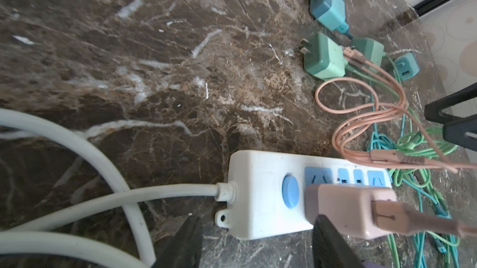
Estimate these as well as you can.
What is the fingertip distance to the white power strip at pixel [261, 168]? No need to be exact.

about 5cm

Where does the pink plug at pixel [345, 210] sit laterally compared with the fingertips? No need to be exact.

5cm right

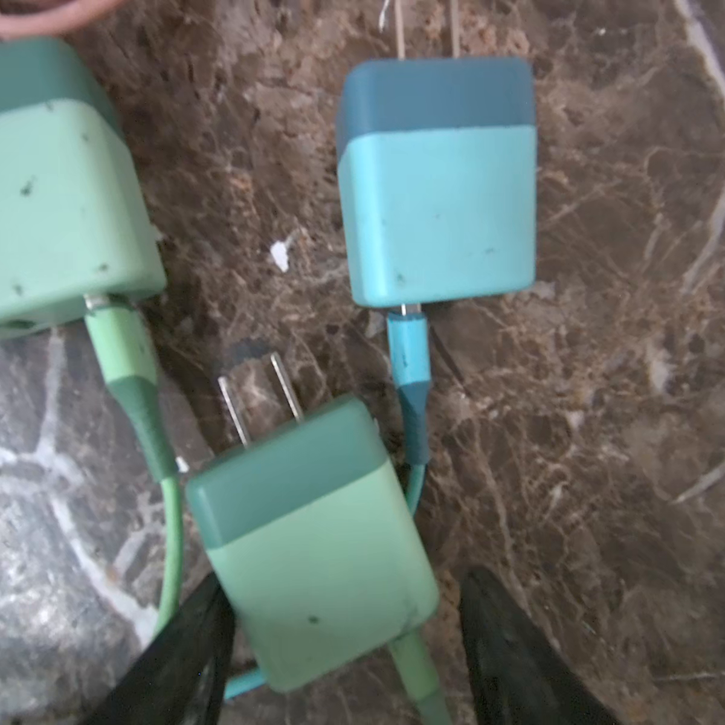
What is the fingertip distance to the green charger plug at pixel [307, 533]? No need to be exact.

about 2cm

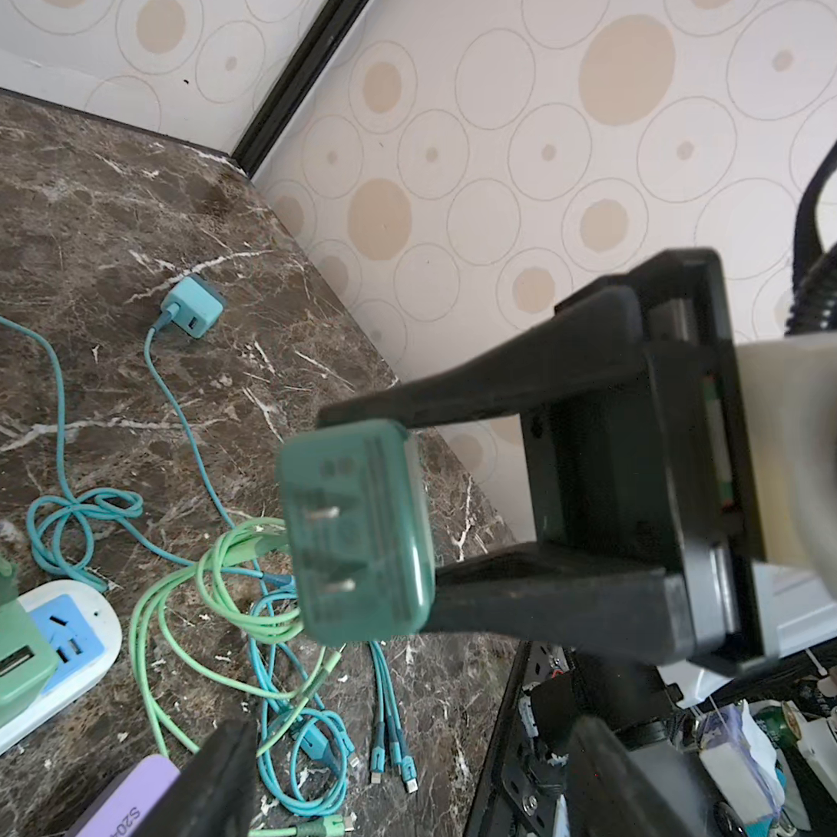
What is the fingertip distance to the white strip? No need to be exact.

about 23cm

